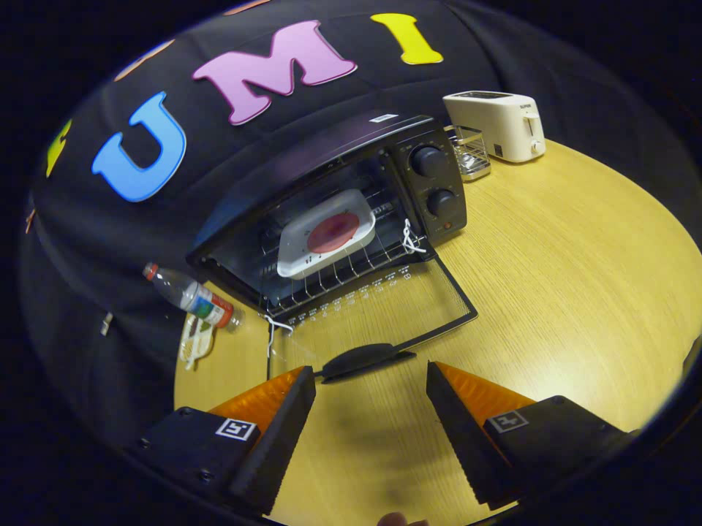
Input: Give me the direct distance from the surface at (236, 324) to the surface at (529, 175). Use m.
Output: 0.669 m
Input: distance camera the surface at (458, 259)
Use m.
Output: 0.298 m
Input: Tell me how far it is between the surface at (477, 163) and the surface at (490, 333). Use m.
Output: 0.371 m
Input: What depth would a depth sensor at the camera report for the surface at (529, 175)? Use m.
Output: 0.334 m
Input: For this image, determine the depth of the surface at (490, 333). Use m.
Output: 0.212 m
